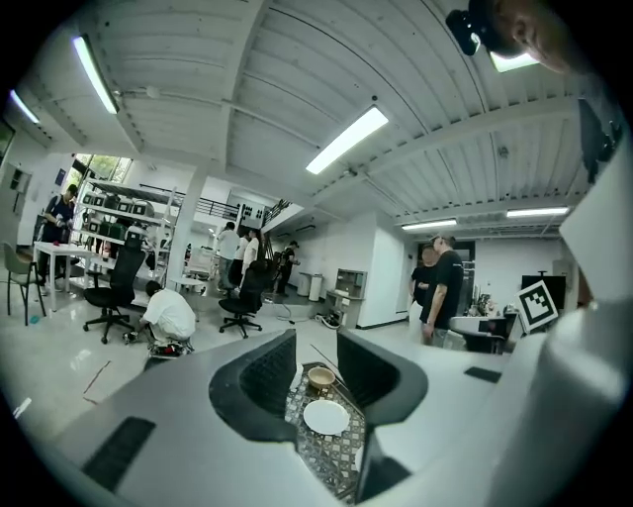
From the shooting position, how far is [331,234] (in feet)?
15.12

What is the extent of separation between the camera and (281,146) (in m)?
1.95

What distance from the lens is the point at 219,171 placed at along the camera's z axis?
2427 millimetres

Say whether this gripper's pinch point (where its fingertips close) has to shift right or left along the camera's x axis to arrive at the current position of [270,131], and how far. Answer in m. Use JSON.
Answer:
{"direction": "left", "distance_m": 0.613}

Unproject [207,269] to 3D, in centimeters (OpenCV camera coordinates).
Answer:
(-226.3, 27.0, 276.7)

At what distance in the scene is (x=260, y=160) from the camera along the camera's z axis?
7.702ft

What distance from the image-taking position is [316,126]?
1516mm

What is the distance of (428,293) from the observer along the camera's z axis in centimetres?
118.1

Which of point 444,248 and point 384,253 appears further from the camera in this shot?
point 384,253

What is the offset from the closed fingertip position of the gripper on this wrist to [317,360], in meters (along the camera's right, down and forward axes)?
(0.040, 1.296, 1.605)

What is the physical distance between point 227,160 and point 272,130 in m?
1.25

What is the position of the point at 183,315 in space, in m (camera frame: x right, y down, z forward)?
(-1.424, 0.636, 1.259)

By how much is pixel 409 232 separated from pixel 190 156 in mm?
5690

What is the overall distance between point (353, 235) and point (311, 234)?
220.3cm

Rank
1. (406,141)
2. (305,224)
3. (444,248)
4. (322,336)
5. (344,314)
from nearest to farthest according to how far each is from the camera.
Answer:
(444,248) → (406,141) → (322,336) → (344,314) → (305,224)

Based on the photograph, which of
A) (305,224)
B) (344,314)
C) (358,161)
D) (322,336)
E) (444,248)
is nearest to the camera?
(444,248)

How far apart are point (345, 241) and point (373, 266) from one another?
1134 millimetres

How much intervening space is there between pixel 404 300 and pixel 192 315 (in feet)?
15.90

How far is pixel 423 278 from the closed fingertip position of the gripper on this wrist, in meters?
2.17

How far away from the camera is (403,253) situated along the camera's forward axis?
3.88 meters

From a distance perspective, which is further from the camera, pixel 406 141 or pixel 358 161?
pixel 358 161

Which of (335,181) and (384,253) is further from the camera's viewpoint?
(384,253)

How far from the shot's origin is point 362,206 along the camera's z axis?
3.39 m

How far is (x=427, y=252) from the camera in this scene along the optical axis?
1653mm

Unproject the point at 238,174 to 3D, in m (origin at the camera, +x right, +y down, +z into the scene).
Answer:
(-1.528, -1.670, 2.622)

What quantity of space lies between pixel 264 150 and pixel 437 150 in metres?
2.52

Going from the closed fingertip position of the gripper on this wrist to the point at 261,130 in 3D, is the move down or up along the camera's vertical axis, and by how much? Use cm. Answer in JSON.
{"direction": "up", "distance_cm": 182.2}
